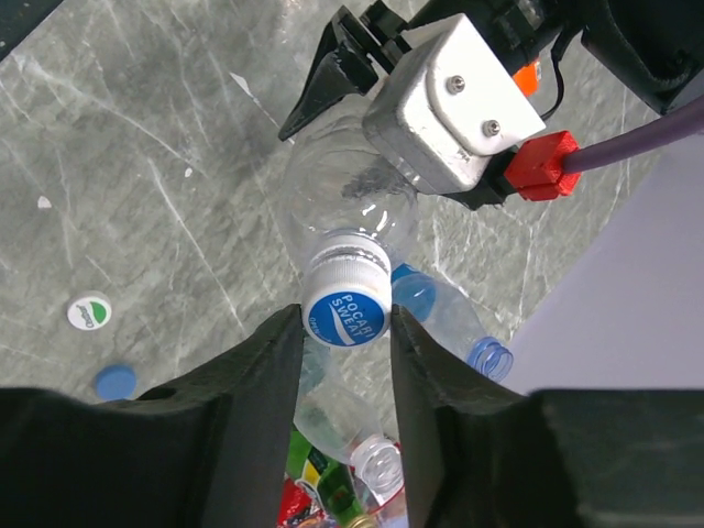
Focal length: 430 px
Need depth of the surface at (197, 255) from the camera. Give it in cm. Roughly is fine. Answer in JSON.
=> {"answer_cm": 40}
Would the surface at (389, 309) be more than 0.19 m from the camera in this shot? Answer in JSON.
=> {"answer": false}
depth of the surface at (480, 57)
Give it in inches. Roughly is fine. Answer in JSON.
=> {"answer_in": 6}
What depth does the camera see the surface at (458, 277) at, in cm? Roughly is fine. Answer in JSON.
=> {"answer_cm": 60}
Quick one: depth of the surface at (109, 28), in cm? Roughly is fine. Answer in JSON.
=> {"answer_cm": 30}
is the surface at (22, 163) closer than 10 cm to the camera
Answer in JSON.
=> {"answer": false}
